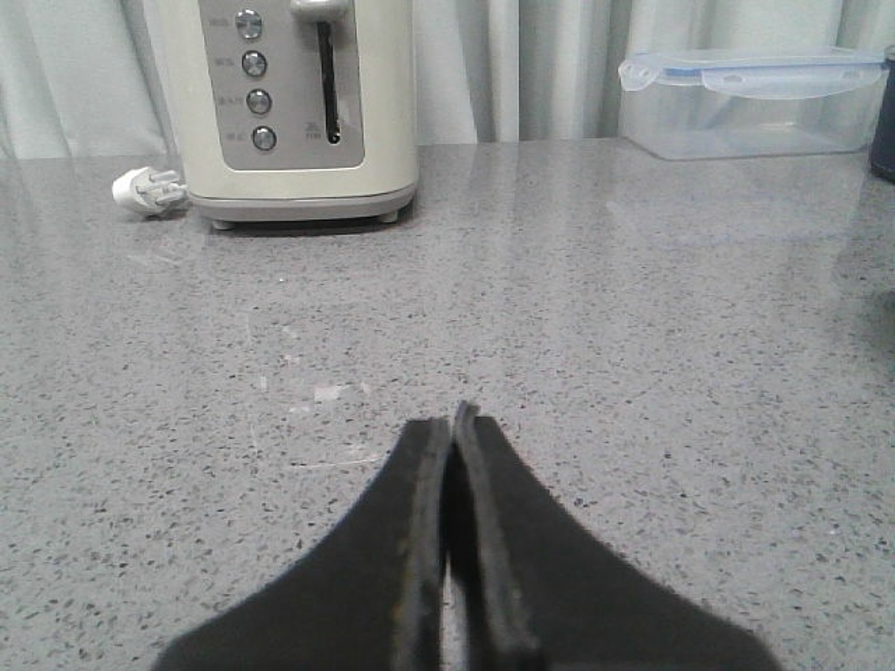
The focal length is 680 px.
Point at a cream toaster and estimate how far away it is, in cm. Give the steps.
Location: (294, 97)
Opposite edges: (172, 114), (414, 106)
Apparent size = √((414 - 172)² + (114 - 106)²) = 242 px
Actual size ≈ 14.3 cm
Distance from the camera = focal length × actual size / apparent size = 680 × 14.3 / 242 = 40.2 cm
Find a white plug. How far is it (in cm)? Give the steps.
Location: (147, 189)
Opposite edges: (149, 167), (149, 214)
Apparent size = 214 - 167 = 47 px
Actual size ≈ 3.3 cm
Distance from the camera = focal length × actual size / apparent size = 680 × 3.3 / 47 = 47.7 cm
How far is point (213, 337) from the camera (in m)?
0.32
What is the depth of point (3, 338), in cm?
31.8
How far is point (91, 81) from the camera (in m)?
0.61
